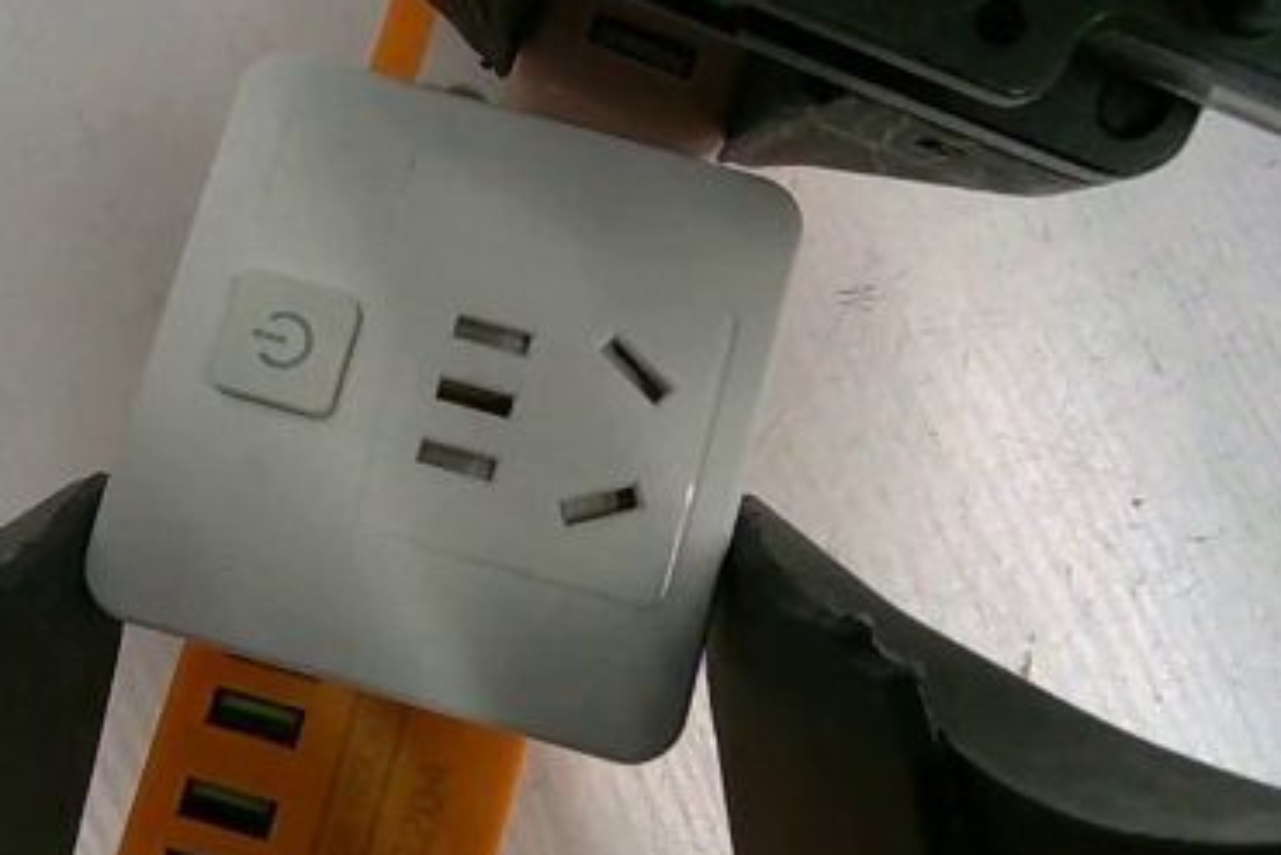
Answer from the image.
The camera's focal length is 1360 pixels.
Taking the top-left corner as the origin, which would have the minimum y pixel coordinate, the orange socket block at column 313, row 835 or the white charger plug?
the white charger plug
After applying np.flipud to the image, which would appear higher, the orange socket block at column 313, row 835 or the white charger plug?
the orange socket block
